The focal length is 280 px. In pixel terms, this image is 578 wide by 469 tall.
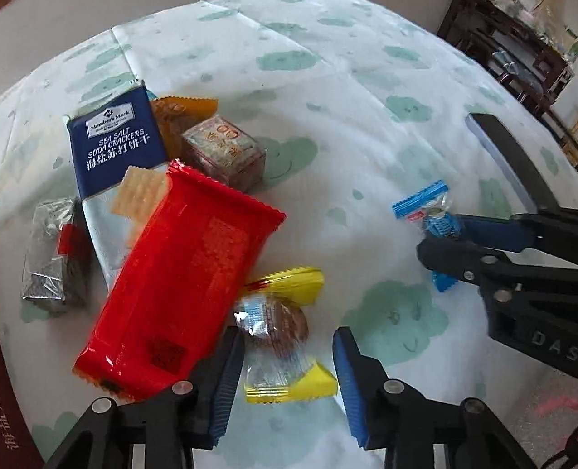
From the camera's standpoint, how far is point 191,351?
102 millimetres

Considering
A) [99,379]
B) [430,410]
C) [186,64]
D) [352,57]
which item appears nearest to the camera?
[430,410]

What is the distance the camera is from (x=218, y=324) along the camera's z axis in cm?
10.9

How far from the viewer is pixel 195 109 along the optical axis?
0.16m

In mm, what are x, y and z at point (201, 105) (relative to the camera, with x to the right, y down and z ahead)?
(-57, -86, 165)

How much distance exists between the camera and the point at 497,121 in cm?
24.5

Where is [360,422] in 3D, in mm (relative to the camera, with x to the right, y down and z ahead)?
(20, 52, 64)

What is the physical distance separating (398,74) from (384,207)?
209mm

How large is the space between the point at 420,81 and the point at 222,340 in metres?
0.34

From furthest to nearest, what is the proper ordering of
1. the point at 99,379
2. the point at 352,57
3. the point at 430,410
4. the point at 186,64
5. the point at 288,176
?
the point at 352,57 > the point at 186,64 > the point at 288,176 > the point at 99,379 > the point at 430,410

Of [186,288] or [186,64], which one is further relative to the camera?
[186,64]

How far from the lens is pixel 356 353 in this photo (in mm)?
91

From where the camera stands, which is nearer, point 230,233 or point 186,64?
point 230,233

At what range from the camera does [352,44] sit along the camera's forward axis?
29.8cm

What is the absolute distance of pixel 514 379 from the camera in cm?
12.1

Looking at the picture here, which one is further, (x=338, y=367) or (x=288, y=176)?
(x=288, y=176)

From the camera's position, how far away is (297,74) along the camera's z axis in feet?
0.77

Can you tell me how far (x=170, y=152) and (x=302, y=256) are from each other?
0.325 feet

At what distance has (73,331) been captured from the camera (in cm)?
11.1

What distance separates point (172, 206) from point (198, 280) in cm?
3.5

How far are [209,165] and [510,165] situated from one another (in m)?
0.27

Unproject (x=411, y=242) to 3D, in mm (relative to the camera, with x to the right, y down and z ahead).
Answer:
(75, 4, 159)

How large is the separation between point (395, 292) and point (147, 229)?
0.13m
